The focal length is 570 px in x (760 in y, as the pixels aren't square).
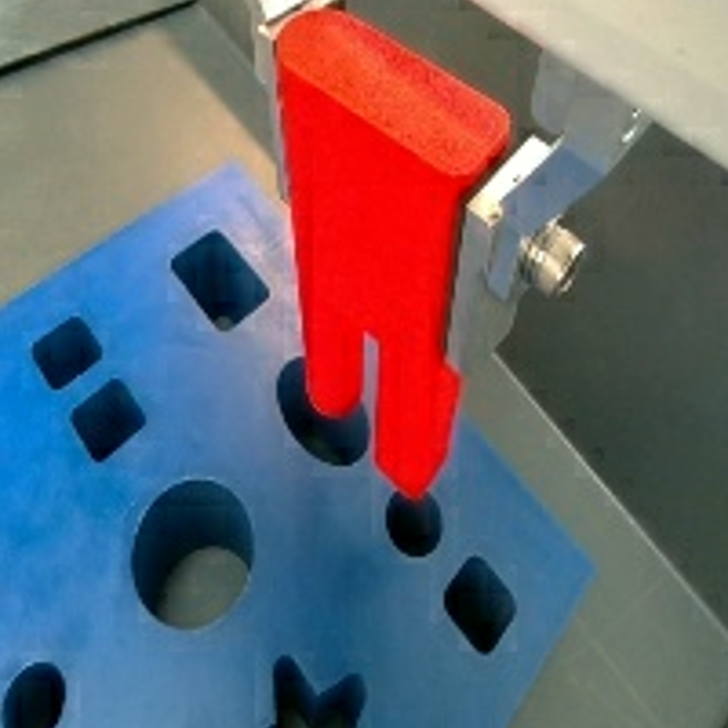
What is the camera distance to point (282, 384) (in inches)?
9.84

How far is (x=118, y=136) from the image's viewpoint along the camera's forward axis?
36.9 cm

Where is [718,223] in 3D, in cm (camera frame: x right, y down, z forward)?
(14.8, -4.4, 23.5)

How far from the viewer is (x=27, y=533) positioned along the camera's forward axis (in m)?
0.200

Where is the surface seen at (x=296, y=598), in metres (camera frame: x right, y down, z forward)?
(-0.024, 0.062, 0.201)

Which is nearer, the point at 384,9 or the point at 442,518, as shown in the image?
the point at 442,518

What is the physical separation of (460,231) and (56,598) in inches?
6.59

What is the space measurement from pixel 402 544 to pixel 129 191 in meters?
0.235

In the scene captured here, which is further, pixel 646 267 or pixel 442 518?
pixel 646 267

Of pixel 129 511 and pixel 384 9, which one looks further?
pixel 384 9

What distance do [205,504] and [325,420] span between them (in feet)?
0.220

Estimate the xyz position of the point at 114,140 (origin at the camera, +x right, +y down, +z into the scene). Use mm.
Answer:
(-163, -110, 368)

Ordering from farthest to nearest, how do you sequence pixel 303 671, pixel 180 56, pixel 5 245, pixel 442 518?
1. pixel 180 56
2. pixel 5 245
3. pixel 442 518
4. pixel 303 671

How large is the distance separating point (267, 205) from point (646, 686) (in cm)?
24.4

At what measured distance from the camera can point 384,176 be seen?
0.370ft

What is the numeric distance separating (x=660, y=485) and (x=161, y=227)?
0.851 ft

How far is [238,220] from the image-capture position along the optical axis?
280 millimetres

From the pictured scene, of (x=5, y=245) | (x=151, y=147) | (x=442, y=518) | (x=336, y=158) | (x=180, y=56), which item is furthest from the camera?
(x=180, y=56)

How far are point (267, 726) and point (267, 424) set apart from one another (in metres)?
0.085

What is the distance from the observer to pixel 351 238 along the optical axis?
5.10 inches

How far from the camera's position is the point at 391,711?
189 millimetres

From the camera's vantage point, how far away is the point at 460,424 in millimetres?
243

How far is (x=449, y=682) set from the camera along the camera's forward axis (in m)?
0.195
